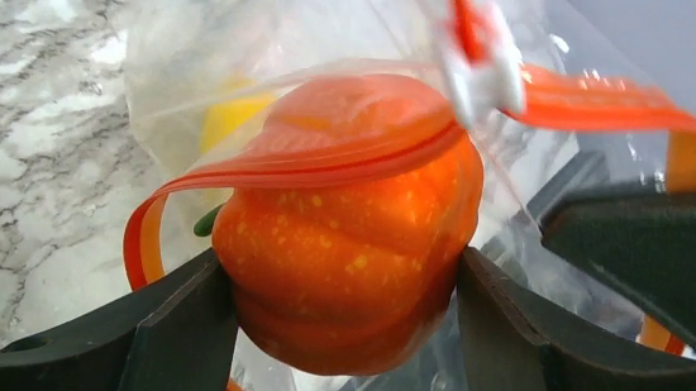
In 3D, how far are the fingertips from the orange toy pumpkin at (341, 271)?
1.7 inches
